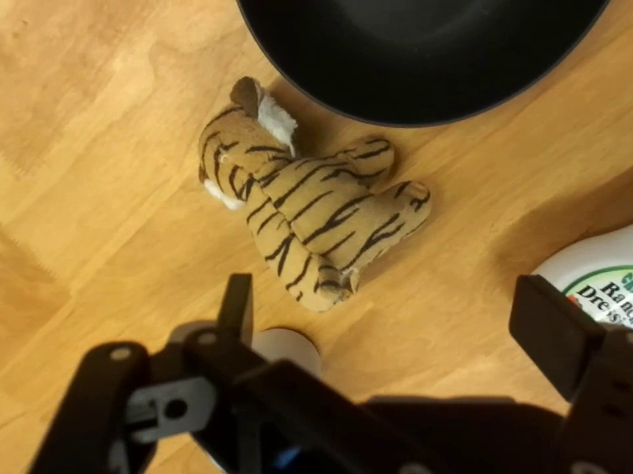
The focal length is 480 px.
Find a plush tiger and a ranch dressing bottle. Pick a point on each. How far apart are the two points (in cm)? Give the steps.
Plush tiger: pixel (322, 204), depth: about 23.9 cm
Ranch dressing bottle: pixel (625, 276), depth: about 26.8 cm
Offset across the image: about 17.4 cm
Depth offset = 26.8 - 23.9 = 2.9 cm
Straight-line distance = sqrt(offset across the image^2 + depth offset^2) = sqrt(17.4^2 + 2.9^2) = 17.6 cm
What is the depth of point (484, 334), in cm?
33.8
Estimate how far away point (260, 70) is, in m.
0.296
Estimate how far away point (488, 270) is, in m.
0.320
